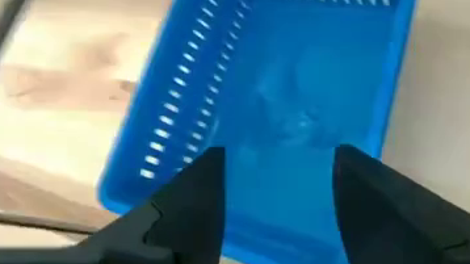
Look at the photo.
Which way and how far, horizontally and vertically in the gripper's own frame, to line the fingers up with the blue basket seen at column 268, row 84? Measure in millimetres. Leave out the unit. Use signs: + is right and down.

7, 34

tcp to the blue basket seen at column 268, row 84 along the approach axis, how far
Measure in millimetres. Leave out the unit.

155

